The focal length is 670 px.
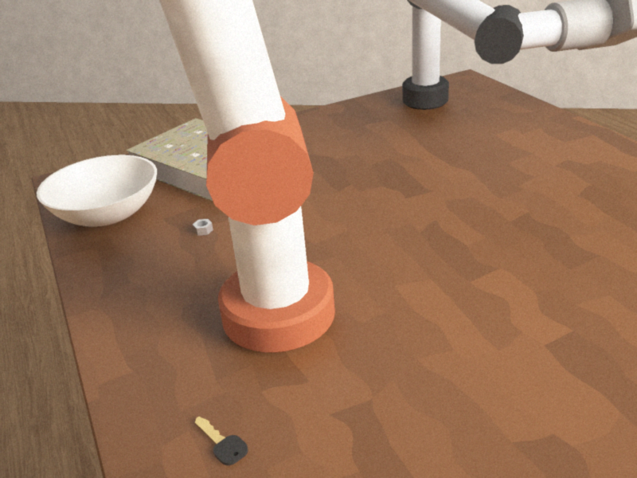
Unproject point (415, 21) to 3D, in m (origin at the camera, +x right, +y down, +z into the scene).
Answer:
(0.142, -0.321, 0.984)

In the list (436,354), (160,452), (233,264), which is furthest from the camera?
(233,264)

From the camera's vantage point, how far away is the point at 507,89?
1082 mm

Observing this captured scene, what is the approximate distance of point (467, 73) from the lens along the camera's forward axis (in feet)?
3.802

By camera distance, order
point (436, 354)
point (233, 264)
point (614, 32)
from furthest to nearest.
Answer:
point (614, 32), point (233, 264), point (436, 354)

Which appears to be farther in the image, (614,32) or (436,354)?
(614,32)

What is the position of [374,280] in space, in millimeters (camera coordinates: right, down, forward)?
(57, 41, 673)

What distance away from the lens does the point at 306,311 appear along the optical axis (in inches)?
22.95

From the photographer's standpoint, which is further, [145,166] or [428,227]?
[145,166]

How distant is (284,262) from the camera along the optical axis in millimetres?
568

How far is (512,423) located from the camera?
1.661 ft

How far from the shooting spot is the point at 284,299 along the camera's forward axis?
586 mm

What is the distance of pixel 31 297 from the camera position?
2.305 m

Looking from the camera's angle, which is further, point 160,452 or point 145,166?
point 145,166

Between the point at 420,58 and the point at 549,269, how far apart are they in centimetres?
46.2

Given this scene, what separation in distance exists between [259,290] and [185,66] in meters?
0.200

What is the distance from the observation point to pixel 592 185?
2.627 ft

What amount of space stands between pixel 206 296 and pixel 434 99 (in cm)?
53.2

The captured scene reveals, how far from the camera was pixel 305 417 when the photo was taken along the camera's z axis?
527 mm

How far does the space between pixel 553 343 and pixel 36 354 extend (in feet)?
6.031

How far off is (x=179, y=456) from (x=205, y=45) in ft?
0.991

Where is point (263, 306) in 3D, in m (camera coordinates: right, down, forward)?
(-0.049, 0.059, 0.590)

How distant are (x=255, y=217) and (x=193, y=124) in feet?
1.620
